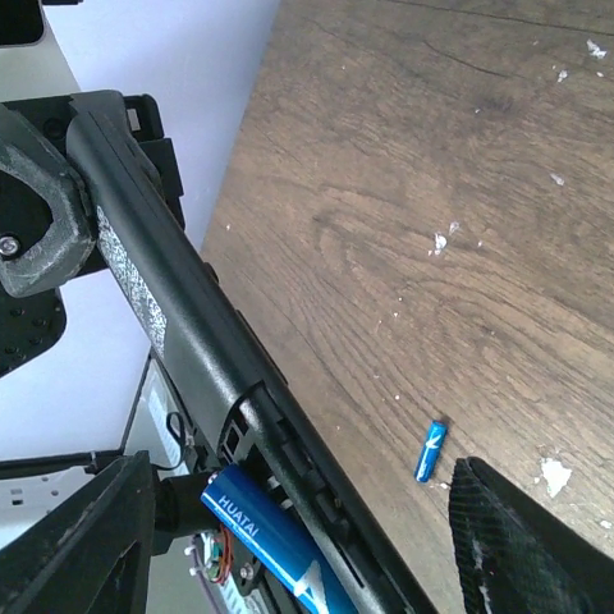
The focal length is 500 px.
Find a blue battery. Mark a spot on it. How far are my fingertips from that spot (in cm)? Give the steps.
Where the fingertips would meet: pixel (321, 487), depth ≈ 9.5 cm
Blue battery: pixel (436, 434), depth ≈ 32.9 cm
Forward = object depth - fingertip depth = 32.9 - 9.5 = 23.4 cm
Right of the fingertips ≈ 8.0 cm
Down from the fingertips ≈ 5.0 cm
Straight-line distance = √(forward² + right² + down²) = √(23.4² + 8.0² + 5.0²) = 25.2 cm
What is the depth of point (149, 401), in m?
0.769
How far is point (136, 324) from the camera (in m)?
0.750
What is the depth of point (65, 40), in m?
0.513
